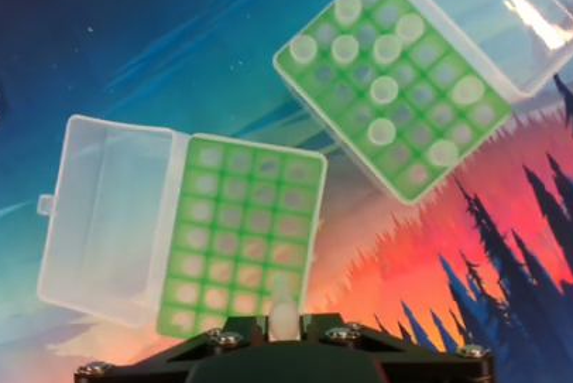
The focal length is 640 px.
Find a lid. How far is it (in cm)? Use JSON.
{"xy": [110, 207], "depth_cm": 52.4}
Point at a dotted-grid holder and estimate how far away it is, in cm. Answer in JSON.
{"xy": [395, 92], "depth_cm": 37.0}
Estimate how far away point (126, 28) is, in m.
0.528
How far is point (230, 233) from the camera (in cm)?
38.7
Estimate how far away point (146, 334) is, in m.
0.520
